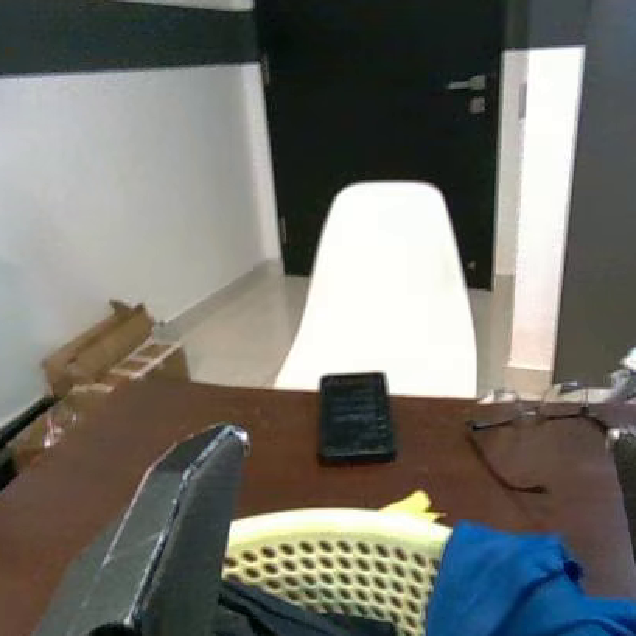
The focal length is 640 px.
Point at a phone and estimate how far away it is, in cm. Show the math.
Location: (355, 414)
Edges: (319, 418), (392, 418)
Apparent size = 392 - 319 = 73 px
Real size ≈ 7.4 cm
Distance from the camera = focal length · real size / apparent size = 640 · 7.4 / 73 = 64.9 cm
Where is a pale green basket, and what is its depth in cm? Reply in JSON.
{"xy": [349, 549], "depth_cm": 35.8}
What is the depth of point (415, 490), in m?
0.55
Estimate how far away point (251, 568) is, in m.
0.37
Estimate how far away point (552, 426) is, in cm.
62.5
